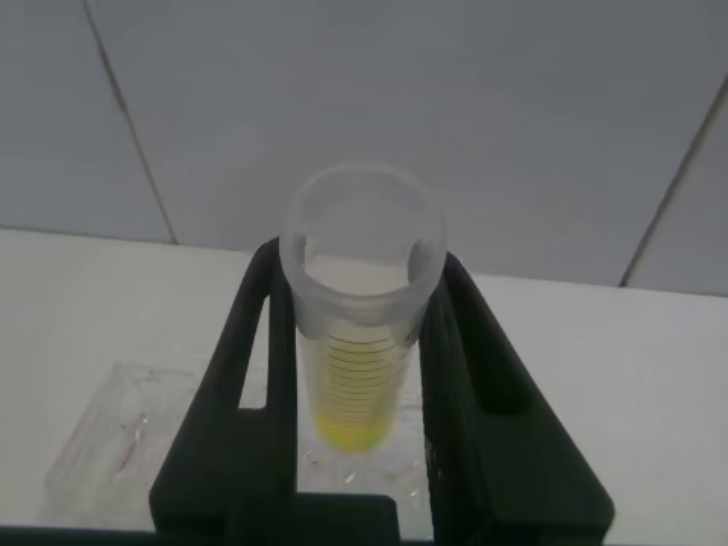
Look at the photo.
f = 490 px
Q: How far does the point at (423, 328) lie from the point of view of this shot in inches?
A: 4.5
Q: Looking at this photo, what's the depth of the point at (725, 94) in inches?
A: 12.1
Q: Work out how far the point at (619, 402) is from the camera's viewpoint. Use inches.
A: 13.7
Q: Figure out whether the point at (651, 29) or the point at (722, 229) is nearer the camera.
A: point at (651, 29)
